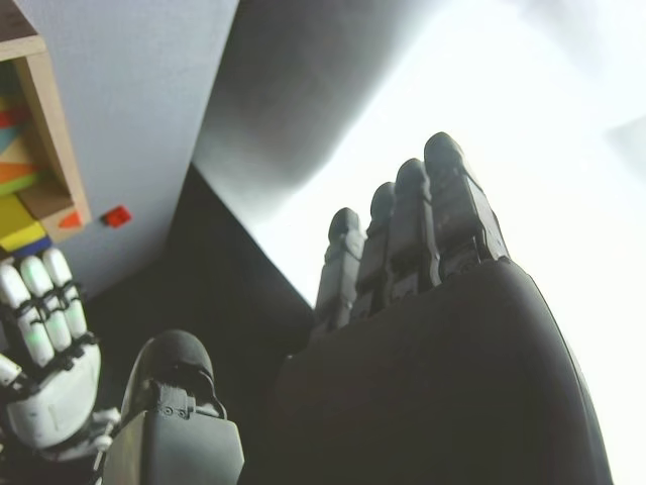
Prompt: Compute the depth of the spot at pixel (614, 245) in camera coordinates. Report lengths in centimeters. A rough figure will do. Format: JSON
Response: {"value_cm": 39}

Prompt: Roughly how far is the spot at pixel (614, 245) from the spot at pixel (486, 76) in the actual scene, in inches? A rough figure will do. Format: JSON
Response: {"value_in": 10}

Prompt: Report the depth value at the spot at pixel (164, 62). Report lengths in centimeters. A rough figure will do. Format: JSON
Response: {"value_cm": 26}

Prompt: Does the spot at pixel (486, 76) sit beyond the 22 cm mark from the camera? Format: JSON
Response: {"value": true}

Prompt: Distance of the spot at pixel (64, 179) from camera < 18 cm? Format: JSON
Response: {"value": false}

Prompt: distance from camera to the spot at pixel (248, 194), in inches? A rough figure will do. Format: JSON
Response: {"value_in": 23}

